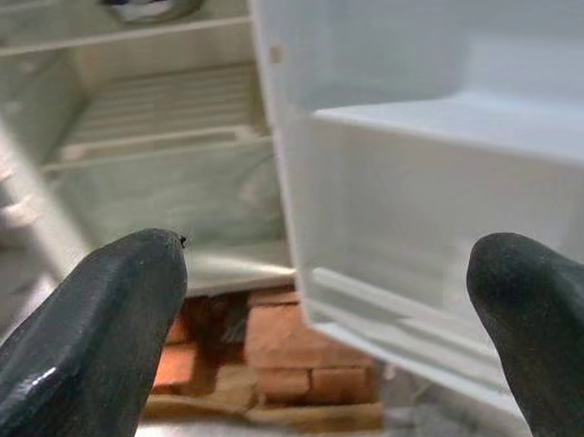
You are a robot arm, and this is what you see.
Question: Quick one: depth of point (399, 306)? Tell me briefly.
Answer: In camera coordinates, point (399, 306) has a depth of 523 mm.

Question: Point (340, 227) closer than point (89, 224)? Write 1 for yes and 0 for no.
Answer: 1

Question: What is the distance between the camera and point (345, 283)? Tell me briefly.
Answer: The distance from the camera to point (345, 283) is 553 mm.

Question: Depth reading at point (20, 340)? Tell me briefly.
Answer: Relative to the camera, point (20, 340) sits at a depth of 62 mm.

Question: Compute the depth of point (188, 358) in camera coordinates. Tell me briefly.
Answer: The distance from the camera to point (188, 358) is 868 mm.

